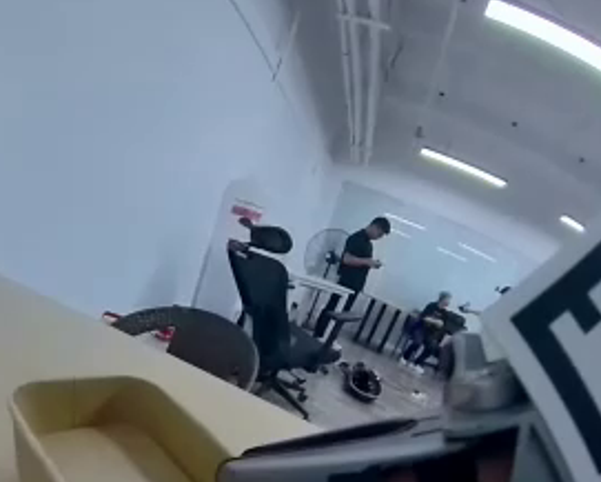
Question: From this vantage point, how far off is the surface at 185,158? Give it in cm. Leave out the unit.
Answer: 175

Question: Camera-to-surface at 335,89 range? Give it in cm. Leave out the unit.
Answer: 423

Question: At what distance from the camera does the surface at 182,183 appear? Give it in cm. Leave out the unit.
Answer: 179

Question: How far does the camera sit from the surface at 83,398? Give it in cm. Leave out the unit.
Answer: 14

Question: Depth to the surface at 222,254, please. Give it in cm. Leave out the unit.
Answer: 235

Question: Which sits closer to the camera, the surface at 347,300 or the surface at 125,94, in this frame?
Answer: surface at 125,94

